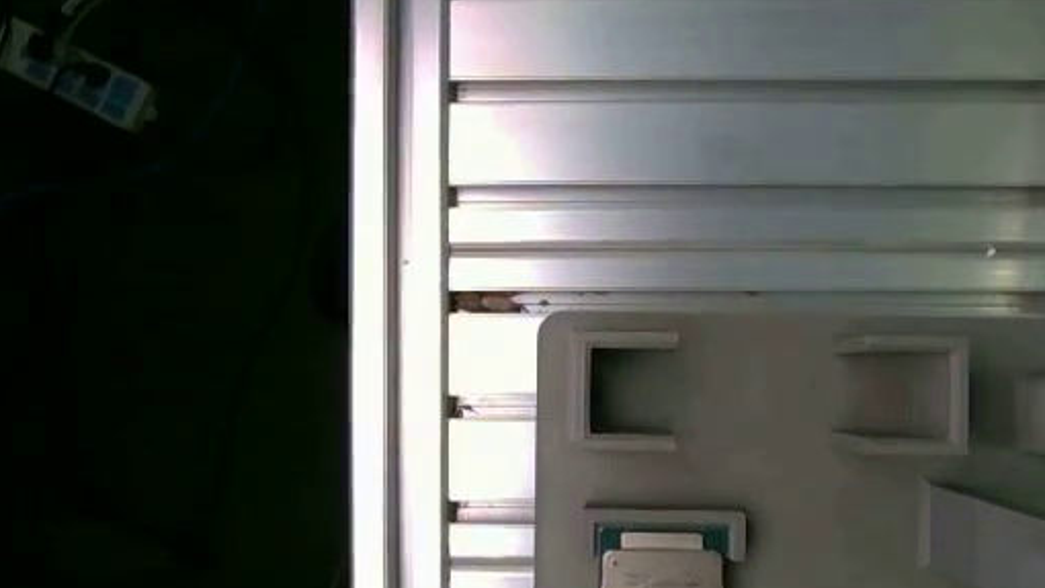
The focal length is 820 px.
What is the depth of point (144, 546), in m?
1.147
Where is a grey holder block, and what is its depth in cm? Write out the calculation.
Location: (904, 396)
Edges: (900, 337), (900, 455)
Size in pixels = 455 − 337 = 118 px
True size ≈ 3.9 cm
Depth = focal length × true size ÷ size in pixels = 820 × 3.9 ÷ 118 = 27.1 cm
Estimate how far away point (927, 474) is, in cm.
29.7
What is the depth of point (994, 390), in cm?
29.7
